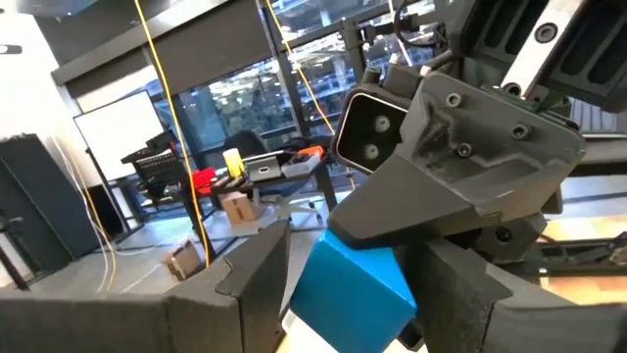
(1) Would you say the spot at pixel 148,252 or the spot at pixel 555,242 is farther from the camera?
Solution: the spot at pixel 148,252
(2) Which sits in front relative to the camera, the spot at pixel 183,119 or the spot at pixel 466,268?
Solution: the spot at pixel 466,268
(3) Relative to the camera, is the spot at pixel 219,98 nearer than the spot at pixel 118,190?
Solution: yes
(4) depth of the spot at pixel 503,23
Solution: 0.14 meters
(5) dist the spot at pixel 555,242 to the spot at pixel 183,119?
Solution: 4.23 meters
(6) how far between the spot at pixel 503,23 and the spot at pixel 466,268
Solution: 0.12 meters
